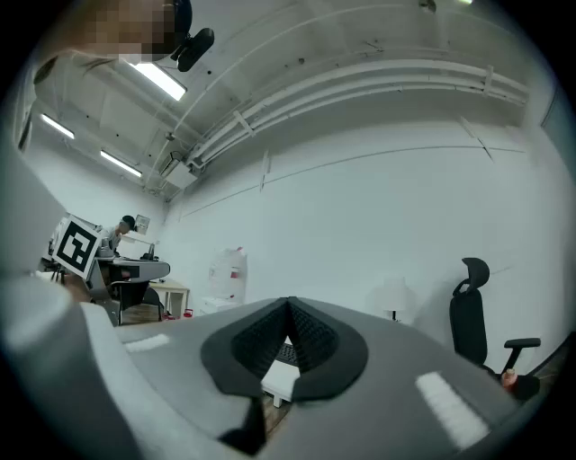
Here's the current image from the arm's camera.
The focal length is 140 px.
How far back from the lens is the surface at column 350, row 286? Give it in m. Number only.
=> 0.83
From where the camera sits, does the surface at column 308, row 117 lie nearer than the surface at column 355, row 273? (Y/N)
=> N
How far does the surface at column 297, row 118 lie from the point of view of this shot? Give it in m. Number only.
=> 1.90
